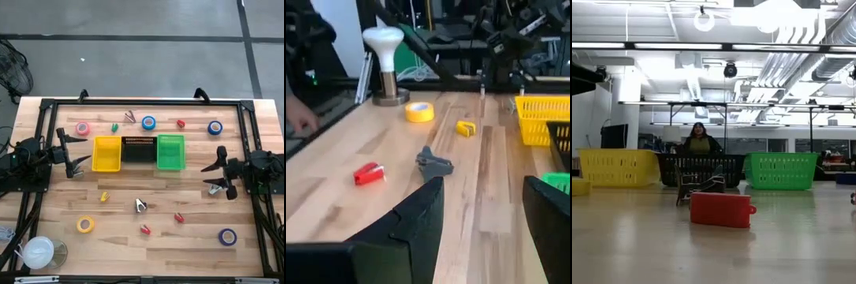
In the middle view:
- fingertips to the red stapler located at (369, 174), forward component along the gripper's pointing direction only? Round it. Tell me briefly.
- Close to 9 in.
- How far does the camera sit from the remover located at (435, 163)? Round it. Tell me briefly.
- The remover located at (435, 163) sits about 14 in away.
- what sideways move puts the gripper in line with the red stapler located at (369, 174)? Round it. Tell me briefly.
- Estimate: 6 in left.
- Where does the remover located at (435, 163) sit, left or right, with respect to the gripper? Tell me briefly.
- From what I can see, left.
